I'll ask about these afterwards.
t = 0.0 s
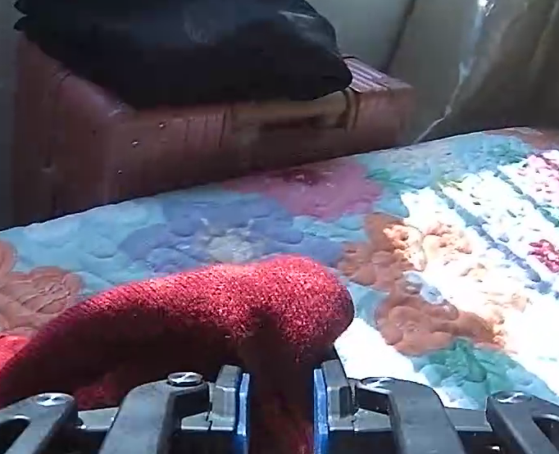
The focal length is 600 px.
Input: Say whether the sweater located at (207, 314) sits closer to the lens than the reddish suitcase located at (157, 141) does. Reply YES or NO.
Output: YES.
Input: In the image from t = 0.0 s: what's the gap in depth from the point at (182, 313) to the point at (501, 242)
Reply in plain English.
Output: Compared with the point at (182, 313), the point at (501, 242) is farther from the lens by 0.439 metres.
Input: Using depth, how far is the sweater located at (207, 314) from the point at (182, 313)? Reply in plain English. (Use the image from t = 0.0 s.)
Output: Straight-line distance, the sweater located at (207, 314) to the point at (182, 313): 0.006 metres.
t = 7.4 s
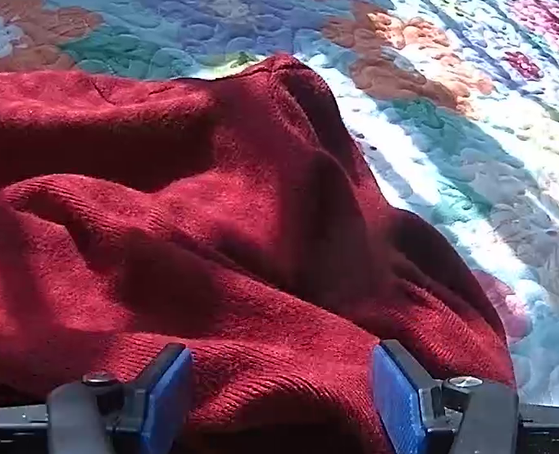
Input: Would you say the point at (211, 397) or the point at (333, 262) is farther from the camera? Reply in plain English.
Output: Ranking the point at (211, 397) and the point at (333, 262) by depth, the farther comes out as the point at (333, 262).
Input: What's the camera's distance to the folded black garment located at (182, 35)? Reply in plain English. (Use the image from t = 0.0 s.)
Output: The camera is separated from the folded black garment located at (182, 35) by 0.514 metres.
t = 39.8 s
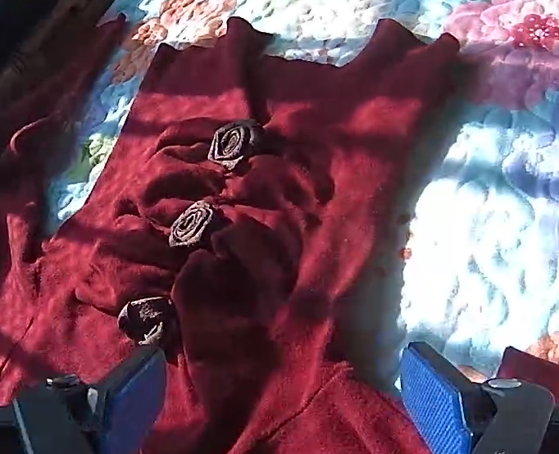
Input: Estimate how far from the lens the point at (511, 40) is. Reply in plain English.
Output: Measured from the camera, the point at (511, 40) is 0.455 metres away.
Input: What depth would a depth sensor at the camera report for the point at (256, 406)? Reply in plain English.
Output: The camera sees the point at (256, 406) at a depth of 0.377 metres.
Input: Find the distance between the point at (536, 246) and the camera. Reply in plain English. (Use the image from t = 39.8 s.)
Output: The camera sees the point at (536, 246) at a depth of 0.355 metres.
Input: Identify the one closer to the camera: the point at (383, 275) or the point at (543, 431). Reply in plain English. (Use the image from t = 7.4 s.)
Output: Of the point at (543, 431) and the point at (383, 275), the one nearer the lens is the point at (543, 431).
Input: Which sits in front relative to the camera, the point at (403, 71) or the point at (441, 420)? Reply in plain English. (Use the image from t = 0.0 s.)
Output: Between the point at (403, 71) and the point at (441, 420), the lens is nearest to the point at (441, 420).
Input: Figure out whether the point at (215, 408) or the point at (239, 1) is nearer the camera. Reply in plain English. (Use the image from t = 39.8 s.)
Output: Of the two, the point at (239, 1) and the point at (215, 408), the one nearest the camera is the point at (215, 408).
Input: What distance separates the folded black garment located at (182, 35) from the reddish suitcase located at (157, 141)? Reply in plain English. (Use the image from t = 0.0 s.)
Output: The real-world distance between the folded black garment located at (182, 35) and the reddish suitcase located at (157, 141) is approximately 0.096 metres.
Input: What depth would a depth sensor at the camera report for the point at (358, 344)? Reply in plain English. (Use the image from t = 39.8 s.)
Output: Measured from the camera, the point at (358, 344) is 0.376 metres away.
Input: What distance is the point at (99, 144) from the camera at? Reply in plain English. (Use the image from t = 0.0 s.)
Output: The point at (99, 144) sits 0.500 metres from the camera.
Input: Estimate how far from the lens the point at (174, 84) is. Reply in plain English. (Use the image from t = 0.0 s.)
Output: The point at (174, 84) appears at a camera distance of 0.506 metres.
